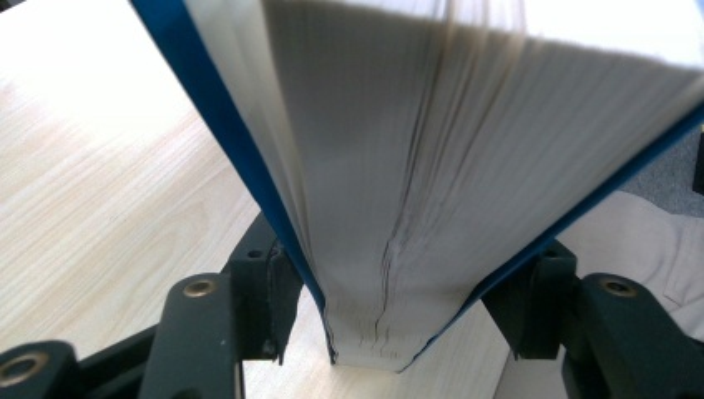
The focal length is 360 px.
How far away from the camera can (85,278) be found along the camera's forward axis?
0.842ft

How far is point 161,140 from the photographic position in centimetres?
32.2

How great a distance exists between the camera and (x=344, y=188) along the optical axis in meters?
0.05

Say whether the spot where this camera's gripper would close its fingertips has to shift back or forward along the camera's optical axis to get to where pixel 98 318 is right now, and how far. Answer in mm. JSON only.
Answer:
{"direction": "forward", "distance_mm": 131}

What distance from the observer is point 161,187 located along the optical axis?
298mm

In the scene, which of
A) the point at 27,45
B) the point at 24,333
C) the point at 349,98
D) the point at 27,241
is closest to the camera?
the point at 349,98

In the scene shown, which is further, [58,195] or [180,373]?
[58,195]

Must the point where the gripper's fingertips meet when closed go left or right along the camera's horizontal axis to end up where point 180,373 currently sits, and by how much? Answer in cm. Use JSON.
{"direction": "left", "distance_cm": 3.3}

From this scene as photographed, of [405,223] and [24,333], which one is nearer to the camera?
[405,223]

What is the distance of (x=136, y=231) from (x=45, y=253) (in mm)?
63

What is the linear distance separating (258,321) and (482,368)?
0.727 feet

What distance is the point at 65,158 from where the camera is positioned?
305mm

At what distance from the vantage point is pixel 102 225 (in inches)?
10.92

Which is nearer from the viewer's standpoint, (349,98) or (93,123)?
(349,98)

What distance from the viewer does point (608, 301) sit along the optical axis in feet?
0.20

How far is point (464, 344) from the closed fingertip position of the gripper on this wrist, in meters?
0.18

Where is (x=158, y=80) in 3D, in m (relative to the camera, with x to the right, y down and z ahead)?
(-0.194, -0.119, 0.358)

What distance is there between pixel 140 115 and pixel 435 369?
0.33m

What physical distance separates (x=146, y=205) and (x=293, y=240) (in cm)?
27.1

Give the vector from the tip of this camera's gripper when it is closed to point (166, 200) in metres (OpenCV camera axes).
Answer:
(-0.161, -0.007, 0.179)

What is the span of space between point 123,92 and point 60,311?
0.21m

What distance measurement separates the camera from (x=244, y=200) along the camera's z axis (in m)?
0.30

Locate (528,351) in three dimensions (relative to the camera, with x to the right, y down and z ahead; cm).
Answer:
(3.7, 3.2, 7.6)

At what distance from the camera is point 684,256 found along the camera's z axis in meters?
0.33

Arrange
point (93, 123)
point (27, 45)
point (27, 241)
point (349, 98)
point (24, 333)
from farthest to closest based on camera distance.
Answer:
1. point (27, 45)
2. point (93, 123)
3. point (27, 241)
4. point (24, 333)
5. point (349, 98)

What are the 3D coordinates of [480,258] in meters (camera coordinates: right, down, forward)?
(0.022, 0.010, 0.063)
